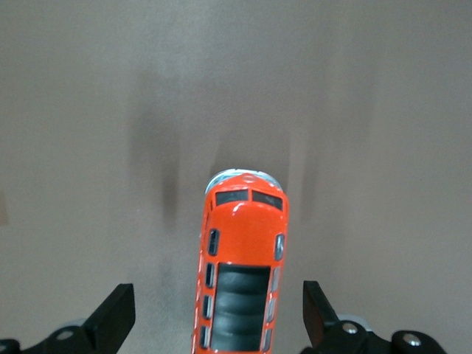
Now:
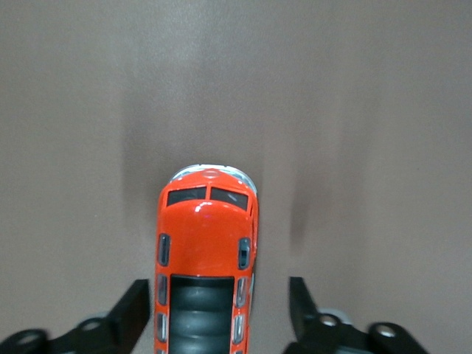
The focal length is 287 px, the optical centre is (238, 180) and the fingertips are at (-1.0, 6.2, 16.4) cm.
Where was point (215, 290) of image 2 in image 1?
[254, 277]
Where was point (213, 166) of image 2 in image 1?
[247, 170]
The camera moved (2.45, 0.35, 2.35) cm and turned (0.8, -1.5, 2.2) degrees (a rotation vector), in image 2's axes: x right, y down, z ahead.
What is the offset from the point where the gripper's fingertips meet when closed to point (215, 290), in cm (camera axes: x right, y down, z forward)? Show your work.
Same point in image 1: (254, 277)
Lens distortion: small
With the camera's turn undone = (254, 277) rotated by (-0.8, 1.5, -2.2) degrees = (265, 281)
Disparity in x = 265 - 215 = 50 px
Pixels from centre = 265 - 238 = 27 px
Depth = (focal length * move right - pixels from centre * move ahead) / disparity = (287 * 2.45 - 27 * 2.35) / 50 = (703.15 - 63.45) / 50 = 639.7 / 50 = 12.8 cm
Right of the camera = (x - centre x) * depth / focal length = (215 - 238) * 12.8 / 287 = -1.0 cm
Down from the camera = (y - centre y) * depth / focal length = (290 - 180) * 12.8 / 287 = 4.9 cm
Offset = (right, down, depth) - fingertips = (-1.0, 4.9, 12.8) - (-1.0, 6.2, 16.4) = (0.0, -1.3, -3.6) cm
Between the fingers? maybe
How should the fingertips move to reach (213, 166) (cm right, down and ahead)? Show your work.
Same point in image 1: (247, 170)
Lens distortion: small
With the camera's turn undone = (247, 170) rotated by (-0.8, 1.5, -2.2) degrees = (254, 174)
Disparity in x = 254 - 213 = 41 px
Pixels from centre = 254 - 238 = 16 px
Depth = (focal length * move right - pixels from centre * move ahead) / disparity = (287 * 2.45 - 16 * 2.35) / 41 = (703.15 - 37.6) / 41 = 665.55 / 41 = 16.2 cm
Right of the camera = (x - centre x) * depth / focal length = (213 - 238) * 16.2 / 287 = -1.4 cm
Down from the camera = (y - centre y) * depth / focal length = (166 - 180) * 16.2 / 287 = -0.8 cm
Offset = (right, down, depth) - fingertips = (-1.4, -0.8, 16.2) - (-1.0, 6.2, 16.4) = (-0.4, -7.0, -0.2) cm
Between the fingers? no
